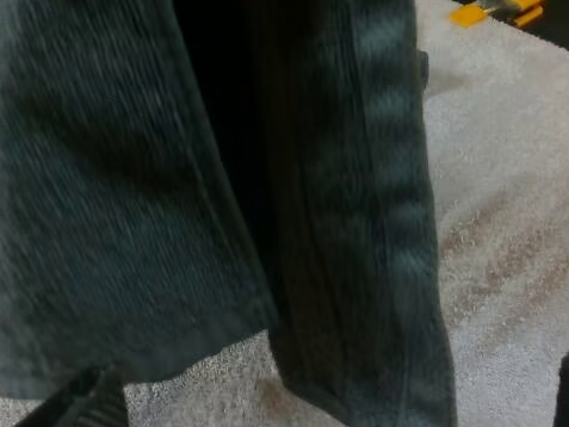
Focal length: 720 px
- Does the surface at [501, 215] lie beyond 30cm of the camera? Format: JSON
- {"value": true}
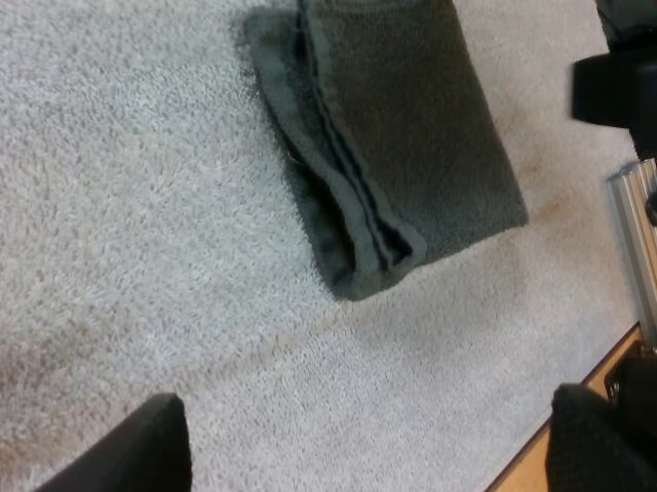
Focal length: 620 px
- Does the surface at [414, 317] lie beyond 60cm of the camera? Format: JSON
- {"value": false}
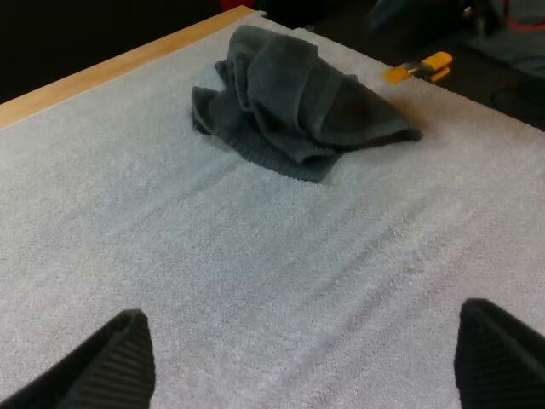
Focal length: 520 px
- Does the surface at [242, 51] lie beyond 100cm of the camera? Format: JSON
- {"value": false}
